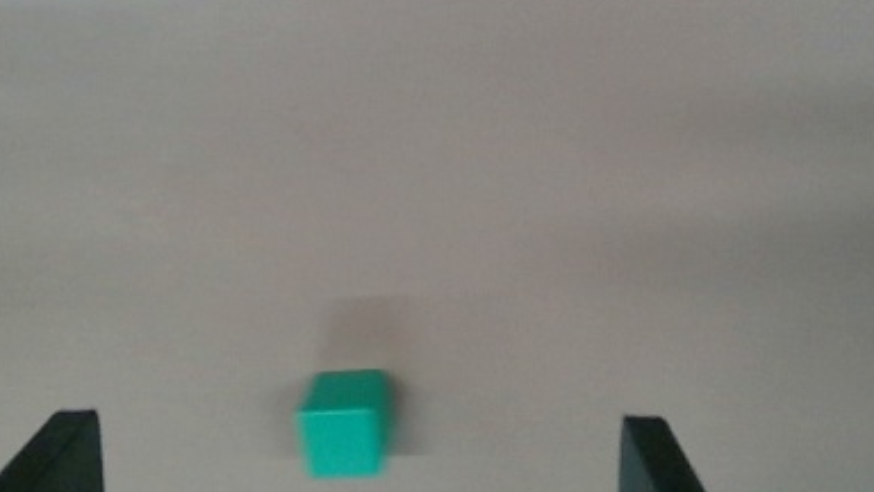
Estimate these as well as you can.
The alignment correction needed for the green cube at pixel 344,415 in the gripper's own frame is 4 centimeters left and 17 centimeters down.
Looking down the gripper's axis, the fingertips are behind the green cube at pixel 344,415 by 36 centimeters.
